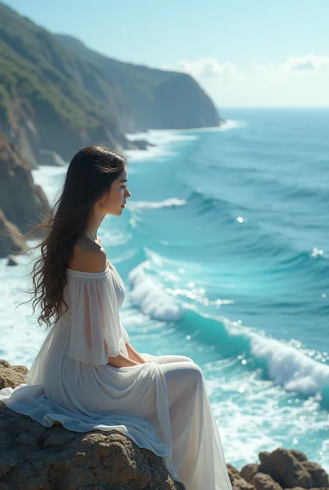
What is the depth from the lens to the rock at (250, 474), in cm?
804.7
